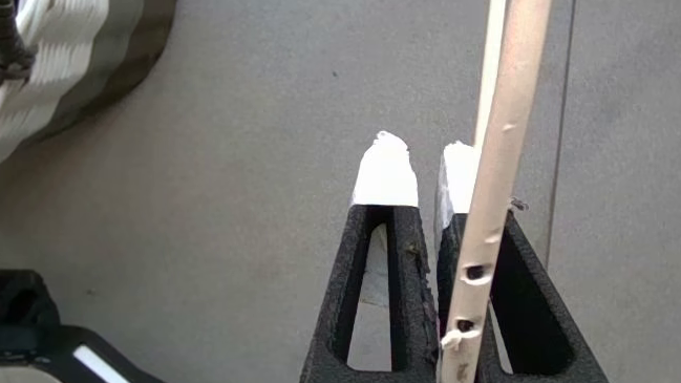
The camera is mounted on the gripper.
the surface at column 674, row 274 distance from lens: 69.9 centimeters
the surface at column 584, row 72 distance from lens: 65.9 centimeters
distance between the surface at column 623, row 348 and the surface at column 584, row 72: 29.3 centimeters
estimated 3D distance, the surface at column 402, row 75 to the surface at column 674, row 274: 35.3 centimeters
